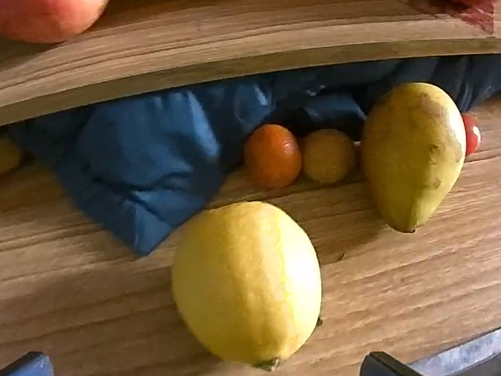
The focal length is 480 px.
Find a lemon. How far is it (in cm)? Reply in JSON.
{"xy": [246, 271], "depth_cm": 16.1}
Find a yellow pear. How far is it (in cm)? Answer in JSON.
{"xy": [413, 145], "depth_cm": 19.3}
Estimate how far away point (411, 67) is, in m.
0.227
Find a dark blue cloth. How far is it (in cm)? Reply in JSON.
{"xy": [142, 163], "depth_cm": 21.3}
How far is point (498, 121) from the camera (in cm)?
25.5
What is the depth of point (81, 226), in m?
0.230
